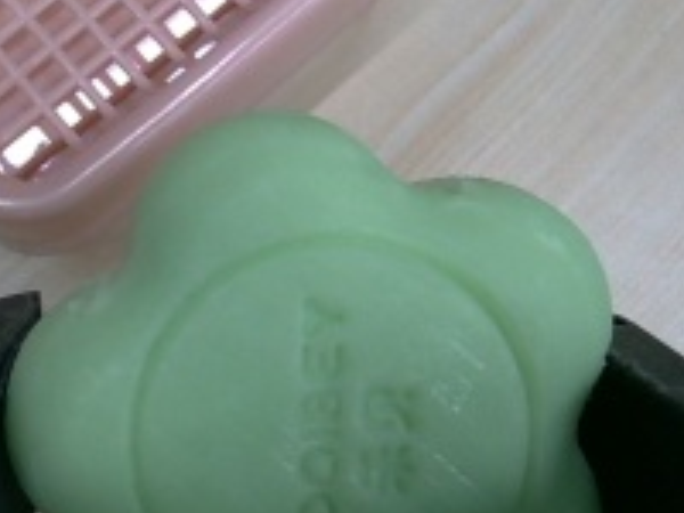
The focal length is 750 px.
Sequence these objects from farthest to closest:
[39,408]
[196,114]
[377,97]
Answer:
[377,97]
[196,114]
[39,408]

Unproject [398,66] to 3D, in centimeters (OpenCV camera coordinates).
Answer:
(1.3, -4.7, 19.1)

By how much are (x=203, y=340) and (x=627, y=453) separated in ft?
0.156

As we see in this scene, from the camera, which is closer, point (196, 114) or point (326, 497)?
point (326, 497)

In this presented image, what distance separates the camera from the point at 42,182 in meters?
0.136

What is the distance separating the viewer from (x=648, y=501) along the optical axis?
81mm

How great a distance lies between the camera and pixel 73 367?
0.227 ft

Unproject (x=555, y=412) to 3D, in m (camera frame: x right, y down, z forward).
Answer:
(0.021, 0.016, 0.079)

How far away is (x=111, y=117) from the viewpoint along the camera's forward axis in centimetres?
15.6

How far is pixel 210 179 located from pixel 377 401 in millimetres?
27

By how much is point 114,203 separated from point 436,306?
10.0 centimetres

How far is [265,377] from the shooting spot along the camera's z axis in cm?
6.9

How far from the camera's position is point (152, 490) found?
0.227ft

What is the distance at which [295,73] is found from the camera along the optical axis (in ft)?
0.599

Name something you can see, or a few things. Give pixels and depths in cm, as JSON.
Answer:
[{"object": "soap dish", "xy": [80, 29], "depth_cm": 15.9}, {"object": "soap bar", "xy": [316, 415], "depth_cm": 7.0}]

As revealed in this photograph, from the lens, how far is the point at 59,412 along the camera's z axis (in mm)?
68

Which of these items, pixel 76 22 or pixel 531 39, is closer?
pixel 76 22

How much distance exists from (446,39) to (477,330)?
13.7 cm
